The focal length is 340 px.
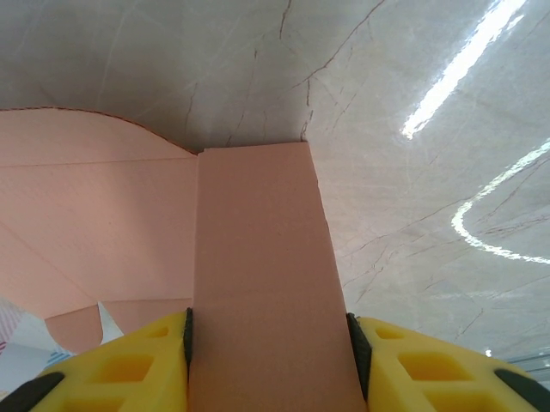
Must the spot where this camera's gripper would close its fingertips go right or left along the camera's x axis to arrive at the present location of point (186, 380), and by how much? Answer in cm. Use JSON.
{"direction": "left", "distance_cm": 2.0}

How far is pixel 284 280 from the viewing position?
0.305 ft

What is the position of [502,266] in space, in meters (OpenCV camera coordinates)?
(0.119, 0.030, 0.172)

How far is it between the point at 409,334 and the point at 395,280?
0.440ft

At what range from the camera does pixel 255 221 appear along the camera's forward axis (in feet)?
0.34

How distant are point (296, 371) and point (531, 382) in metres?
0.04

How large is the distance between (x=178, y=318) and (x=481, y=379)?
0.07m

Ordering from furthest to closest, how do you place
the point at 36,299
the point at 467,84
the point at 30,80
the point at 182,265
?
the point at 36,299, the point at 182,265, the point at 30,80, the point at 467,84

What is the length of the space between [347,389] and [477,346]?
0.26 metres

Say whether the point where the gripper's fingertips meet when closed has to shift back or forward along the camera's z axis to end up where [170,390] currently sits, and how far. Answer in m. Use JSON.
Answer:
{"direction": "back", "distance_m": 0.032}

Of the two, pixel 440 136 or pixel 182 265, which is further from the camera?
pixel 182 265

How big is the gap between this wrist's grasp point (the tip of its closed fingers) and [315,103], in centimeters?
7.2

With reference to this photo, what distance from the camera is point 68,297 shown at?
0.23 meters

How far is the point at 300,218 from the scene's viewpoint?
10.5cm

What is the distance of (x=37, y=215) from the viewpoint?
15.9cm

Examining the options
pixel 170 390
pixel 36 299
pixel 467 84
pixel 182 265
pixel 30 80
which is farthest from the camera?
pixel 36 299

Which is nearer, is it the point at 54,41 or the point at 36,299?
the point at 54,41

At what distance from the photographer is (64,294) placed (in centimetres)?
22.4

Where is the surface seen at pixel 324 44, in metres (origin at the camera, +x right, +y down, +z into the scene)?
(0.015, -0.045, 0.093)

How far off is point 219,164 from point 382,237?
9.2 cm

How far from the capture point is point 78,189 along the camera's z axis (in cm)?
14.5

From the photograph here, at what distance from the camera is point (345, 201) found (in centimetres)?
14.8

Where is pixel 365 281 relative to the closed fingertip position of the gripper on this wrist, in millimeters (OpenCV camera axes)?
(57, 10, 114)

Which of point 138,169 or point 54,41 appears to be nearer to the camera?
point 54,41

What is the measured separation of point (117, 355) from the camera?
6.9 centimetres

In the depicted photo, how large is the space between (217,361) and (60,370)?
3.3cm

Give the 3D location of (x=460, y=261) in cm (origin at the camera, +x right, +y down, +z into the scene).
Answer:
(9.8, 2.8, 17.4)
